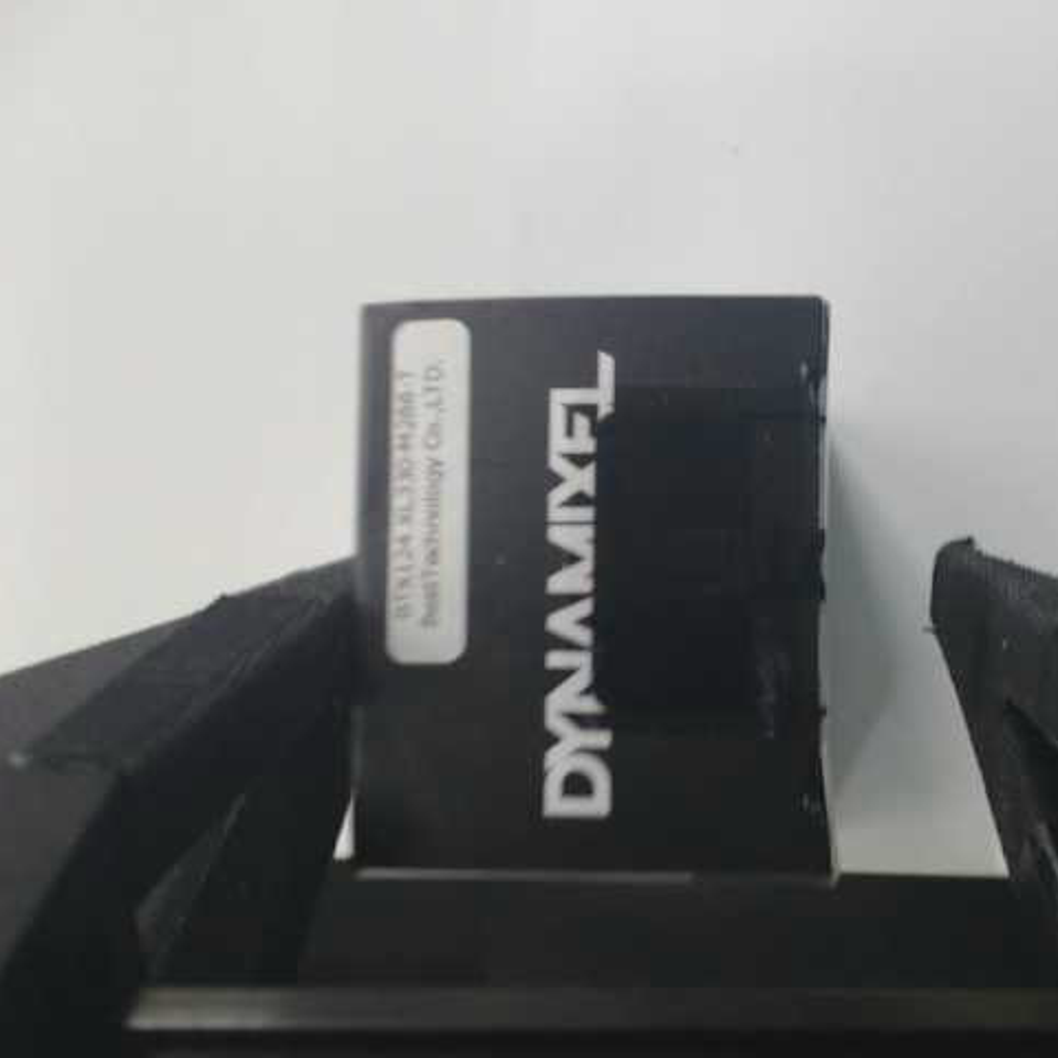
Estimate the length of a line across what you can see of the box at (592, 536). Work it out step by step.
Physical size: about 5.7 cm
Edge pixels: (592, 298), (592, 869)
Size in pixels = 869 - 298 = 571 px
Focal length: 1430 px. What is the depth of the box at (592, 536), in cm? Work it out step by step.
Depth = focal length * physical size / size in pixels = 1430 * 5.7 / 571 = 14.3 cm
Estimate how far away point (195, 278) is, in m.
0.21
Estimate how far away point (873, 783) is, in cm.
19.5
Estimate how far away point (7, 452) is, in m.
0.21
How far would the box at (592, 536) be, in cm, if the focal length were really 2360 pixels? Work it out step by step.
Depth = focal length * physical size / size in pixels = 2360 * 5.7 / 571 = 23.6 cm
